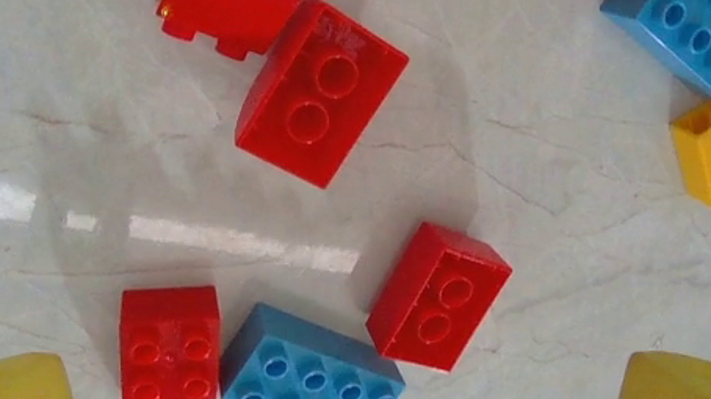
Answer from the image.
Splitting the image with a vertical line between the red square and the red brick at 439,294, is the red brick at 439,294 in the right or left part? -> Right.
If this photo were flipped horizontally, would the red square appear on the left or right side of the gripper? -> Right.
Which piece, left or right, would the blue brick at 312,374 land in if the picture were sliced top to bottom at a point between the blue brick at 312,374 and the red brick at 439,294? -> Left.
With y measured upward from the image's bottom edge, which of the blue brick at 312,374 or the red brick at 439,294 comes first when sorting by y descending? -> The red brick.
